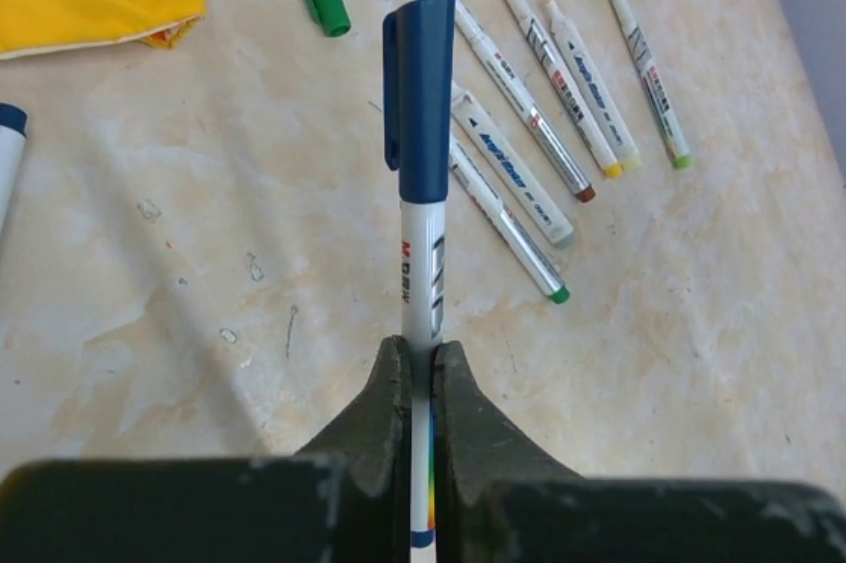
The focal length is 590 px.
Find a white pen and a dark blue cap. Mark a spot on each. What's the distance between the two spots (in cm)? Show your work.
White pen: pixel (471, 117), depth ≈ 27.2 cm
Dark blue cap: pixel (418, 31), depth ≈ 11.5 cm
Offset in the image plane ≈ 3.5 cm
Depth offset = 27.2 - 11.5 = 15.7 cm
Distance = sqrt(offset in the image plane^2 + depth offset^2) = sqrt(3.5^2 + 15.7^2) = 16.1 cm
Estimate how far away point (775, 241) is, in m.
0.457
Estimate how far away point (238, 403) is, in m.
0.194
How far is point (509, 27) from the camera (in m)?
0.315
